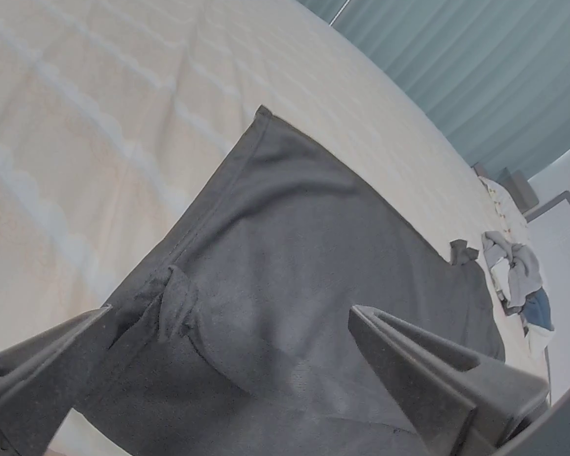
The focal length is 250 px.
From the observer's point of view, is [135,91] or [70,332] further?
[135,91]

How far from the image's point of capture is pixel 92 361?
7.0 cm

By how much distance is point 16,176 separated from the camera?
0.303 ft

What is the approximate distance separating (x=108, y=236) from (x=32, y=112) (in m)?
0.111

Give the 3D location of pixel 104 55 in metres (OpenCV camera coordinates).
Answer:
(-0.167, -0.163, 0.166)

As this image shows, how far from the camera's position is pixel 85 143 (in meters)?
0.130

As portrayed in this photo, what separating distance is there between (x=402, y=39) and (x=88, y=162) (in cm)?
167.7

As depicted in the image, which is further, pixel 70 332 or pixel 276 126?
pixel 276 126

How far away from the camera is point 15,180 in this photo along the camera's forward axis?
9.1cm

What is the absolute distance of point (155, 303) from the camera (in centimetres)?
12.2

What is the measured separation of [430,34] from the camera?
111.5 centimetres

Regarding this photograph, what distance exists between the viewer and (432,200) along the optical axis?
19.95 inches

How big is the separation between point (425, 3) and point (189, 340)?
1753 mm

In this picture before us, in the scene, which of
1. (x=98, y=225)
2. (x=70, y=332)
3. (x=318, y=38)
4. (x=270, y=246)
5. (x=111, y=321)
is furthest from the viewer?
(x=318, y=38)

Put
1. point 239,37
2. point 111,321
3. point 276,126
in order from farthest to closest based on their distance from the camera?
point 239,37 → point 276,126 → point 111,321

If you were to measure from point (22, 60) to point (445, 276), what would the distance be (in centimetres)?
55.5

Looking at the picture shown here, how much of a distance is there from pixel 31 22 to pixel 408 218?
546mm

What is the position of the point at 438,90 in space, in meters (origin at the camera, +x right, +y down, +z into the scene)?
(0.968, -0.776, 1.316)

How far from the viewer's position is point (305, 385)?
0.499ft

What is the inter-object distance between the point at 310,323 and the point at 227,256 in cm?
7.9

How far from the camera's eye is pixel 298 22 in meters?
0.640

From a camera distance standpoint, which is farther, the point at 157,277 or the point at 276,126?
the point at 276,126

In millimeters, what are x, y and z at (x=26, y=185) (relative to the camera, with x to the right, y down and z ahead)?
(-144, -19, 96)
